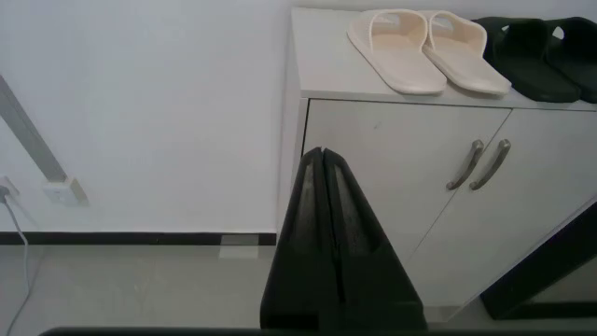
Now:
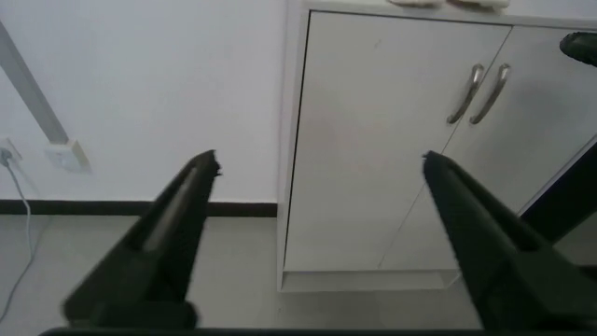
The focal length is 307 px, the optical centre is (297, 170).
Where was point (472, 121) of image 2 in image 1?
[472, 187]
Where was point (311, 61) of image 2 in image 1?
[311, 141]
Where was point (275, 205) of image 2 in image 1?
[274, 235]
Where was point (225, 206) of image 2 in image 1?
[223, 236]
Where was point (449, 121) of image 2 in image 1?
[449, 188]
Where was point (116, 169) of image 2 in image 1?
[114, 203]
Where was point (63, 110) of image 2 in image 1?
[61, 151]
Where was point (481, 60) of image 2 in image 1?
[481, 136]
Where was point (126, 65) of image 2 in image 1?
[124, 110]
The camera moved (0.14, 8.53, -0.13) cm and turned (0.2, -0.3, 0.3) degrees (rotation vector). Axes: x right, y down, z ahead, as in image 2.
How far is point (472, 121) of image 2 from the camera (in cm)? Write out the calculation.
In image 1: (472, 187)
Lens distortion: small
Without the rotation = (472, 187) rotated by (-0.2, 0.3, -0.3) degrees = (474, 187)
Shift in y = 187 - 121 = 66 px
Pixels from centre = 187 - 170 = 17 px
Depth = (focal length × move down - pixels from centre × move ahead) / shift = (307 × 8.53 - 17 × (-0.13)) / 66 = (2618.71 - (-2.21)) / 66 = 2620.92 / 66 = 39.7 cm
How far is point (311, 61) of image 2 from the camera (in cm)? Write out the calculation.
In image 1: (311, 141)
Lens distortion: small
Without the rotation = (311, 141) rotated by (-0.2, 0.3, -0.3) degrees = (312, 142)
Shift in y = 142 - 61 = 81 px
Pixels from centre = 142 - 170 = -28 px
Depth = (focal length × move down - pixels from centre × move ahead) / shift = (307 × 8.53 - (-28) × (-0.13)) / 81 = (2618.71 - 3.64) / 81 = 2615.07 / 81 = 32.3 cm
